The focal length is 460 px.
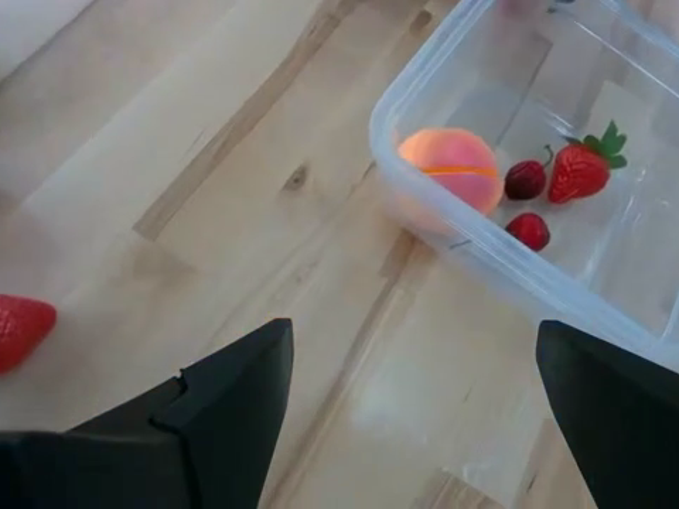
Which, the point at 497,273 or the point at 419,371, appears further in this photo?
the point at 497,273

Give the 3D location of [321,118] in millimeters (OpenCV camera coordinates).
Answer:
(-9, -76, 256)

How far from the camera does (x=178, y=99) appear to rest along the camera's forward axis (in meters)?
0.245

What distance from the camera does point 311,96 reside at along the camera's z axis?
25.9cm

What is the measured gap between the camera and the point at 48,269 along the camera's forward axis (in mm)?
207

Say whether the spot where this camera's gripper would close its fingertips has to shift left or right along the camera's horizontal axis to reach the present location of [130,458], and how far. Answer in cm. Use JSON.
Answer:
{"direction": "left", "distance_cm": 4.0}

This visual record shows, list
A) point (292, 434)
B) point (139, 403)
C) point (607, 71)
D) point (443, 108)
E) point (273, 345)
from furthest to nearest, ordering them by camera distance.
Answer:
1. point (607, 71)
2. point (443, 108)
3. point (292, 434)
4. point (273, 345)
5. point (139, 403)

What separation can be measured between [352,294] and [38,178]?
0.154m

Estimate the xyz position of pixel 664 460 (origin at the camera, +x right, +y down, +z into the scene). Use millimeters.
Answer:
(47, 30, 62)

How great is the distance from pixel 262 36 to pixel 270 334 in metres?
0.224

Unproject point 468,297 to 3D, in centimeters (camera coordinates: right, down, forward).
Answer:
(6.8, 2.3, 23.4)

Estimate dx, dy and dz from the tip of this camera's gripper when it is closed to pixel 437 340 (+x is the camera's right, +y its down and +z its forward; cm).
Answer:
(3.0, 2.2, 11.6)

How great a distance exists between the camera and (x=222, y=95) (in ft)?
0.821

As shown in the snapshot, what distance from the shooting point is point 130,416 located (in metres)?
0.063

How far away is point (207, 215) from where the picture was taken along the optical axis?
227mm

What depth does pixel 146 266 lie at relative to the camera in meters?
0.214

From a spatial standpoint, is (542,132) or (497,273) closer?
(497,273)

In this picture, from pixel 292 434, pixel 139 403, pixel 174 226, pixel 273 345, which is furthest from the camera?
pixel 174 226

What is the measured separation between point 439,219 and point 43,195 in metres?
0.178

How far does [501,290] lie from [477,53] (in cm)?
16.1

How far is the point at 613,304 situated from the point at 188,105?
0.840ft

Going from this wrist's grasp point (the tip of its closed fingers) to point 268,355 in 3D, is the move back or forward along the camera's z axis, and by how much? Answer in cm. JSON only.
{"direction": "back", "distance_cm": 2.1}

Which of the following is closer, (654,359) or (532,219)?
(654,359)

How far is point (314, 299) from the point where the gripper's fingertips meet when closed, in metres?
0.117

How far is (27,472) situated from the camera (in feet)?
0.121

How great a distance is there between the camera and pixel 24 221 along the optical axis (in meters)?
0.212

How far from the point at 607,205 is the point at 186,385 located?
10.91 inches
